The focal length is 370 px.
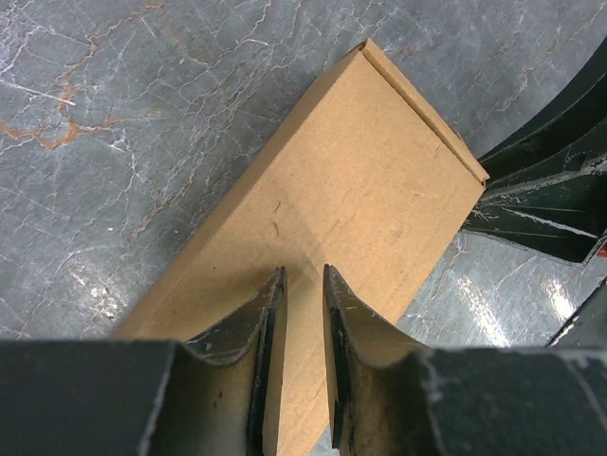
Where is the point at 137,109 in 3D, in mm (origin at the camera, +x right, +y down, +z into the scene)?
(-80, -56, 173)

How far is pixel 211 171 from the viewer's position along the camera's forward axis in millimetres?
187

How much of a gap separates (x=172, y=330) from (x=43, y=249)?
7.7cm

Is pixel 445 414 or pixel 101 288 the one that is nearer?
pixel 445 414

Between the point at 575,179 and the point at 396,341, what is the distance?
0.148 metres

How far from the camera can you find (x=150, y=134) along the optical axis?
6.90 inches

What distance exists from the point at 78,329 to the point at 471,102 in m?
0.261

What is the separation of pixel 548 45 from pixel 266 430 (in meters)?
0.314

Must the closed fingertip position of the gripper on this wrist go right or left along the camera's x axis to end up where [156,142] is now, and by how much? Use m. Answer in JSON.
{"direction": "left", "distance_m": 0.070}

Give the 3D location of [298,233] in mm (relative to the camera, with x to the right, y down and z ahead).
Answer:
(-5, 2, 152)

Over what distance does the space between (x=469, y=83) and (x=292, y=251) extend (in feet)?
0.585

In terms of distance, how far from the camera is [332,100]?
0.152 m

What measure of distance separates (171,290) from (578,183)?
18.5cm

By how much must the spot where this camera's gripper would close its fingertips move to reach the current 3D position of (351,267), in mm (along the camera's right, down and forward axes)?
(21, -3, 13)

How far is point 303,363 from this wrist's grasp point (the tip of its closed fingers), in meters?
0.038

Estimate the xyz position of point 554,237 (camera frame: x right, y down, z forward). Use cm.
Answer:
(13.1, 0.4, 19.8)

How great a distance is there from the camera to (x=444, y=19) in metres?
0.232

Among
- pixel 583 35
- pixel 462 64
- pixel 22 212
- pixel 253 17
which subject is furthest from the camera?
pixel 583 35

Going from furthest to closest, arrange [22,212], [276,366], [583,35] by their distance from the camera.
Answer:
[583,35] > [22,212] > [276,366]

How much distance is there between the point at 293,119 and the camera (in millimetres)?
168

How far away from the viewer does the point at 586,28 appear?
28.0cm

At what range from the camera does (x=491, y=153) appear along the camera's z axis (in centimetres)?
20.7

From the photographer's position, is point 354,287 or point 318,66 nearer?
point 354,287

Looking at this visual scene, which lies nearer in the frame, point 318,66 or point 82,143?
point 82,143

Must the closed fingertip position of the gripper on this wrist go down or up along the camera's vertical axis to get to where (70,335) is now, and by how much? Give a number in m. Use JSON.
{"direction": "down", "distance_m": 0.030}

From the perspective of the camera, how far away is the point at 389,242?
167mm

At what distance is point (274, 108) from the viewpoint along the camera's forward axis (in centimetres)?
19.6
